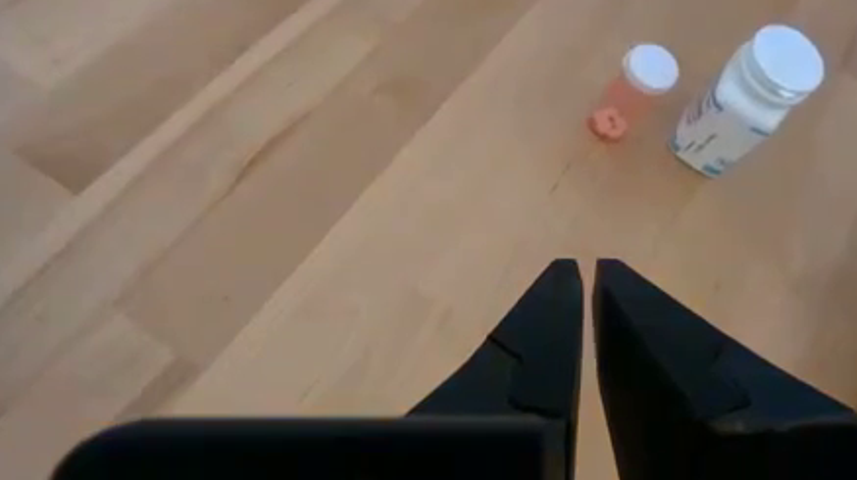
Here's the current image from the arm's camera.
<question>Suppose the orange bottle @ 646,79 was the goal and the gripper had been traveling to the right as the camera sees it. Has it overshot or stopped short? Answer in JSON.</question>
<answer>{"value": "stopped short"}</answer>
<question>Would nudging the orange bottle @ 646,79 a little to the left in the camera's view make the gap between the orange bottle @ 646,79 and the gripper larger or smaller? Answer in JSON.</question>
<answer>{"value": "smaller"}</answer>
